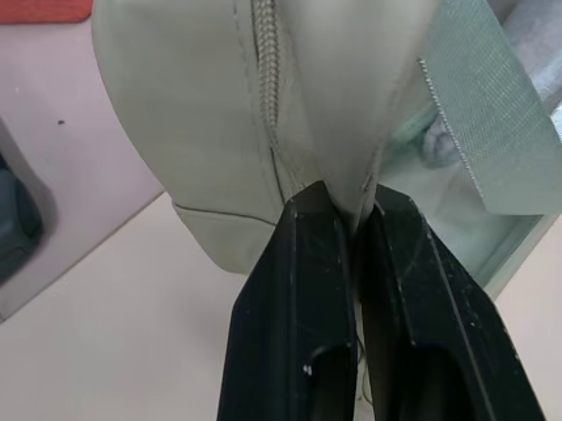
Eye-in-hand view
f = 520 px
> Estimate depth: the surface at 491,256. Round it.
0.20 m.
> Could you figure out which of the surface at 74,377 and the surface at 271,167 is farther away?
The surface at 74,377.
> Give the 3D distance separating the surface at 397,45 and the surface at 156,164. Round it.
0.08 m.
